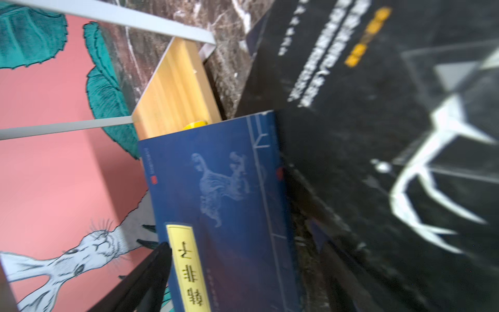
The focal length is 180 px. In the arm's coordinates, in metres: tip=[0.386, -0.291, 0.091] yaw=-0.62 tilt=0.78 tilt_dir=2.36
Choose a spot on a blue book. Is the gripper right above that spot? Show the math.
Blue book: pixel (214, 169)
Going straight down, the gripper lands at: (263, 234)
Gap right in the image ≈ -0.038 m
Gap up in the image ≈ 0.031 m
Image right, in the arm's axes = (cos(yaw), sin(yaw)) = (cos(-0.62), sin(-0.62)) = (0.814, -0.581)
Image up, in the arm's axes = (-sin(yaw), cos(yaw)) = (0.581, 0.814)
Move = gap right × image right + gap up × image up = -0.038 × (0.814, -0.581) + 0.031 × (0.581, 0.814) = (-0.013, 0.047) m
Target = tip + move = (0.386, -0.291) + (-0.013, 0.047) = (0.373, -0.244) m
Length of the move = √((-0.013)² + 0.047²) = 0.049 m
Lined up (within 0.02 m)? 0.049 ≥ 0.02, so no
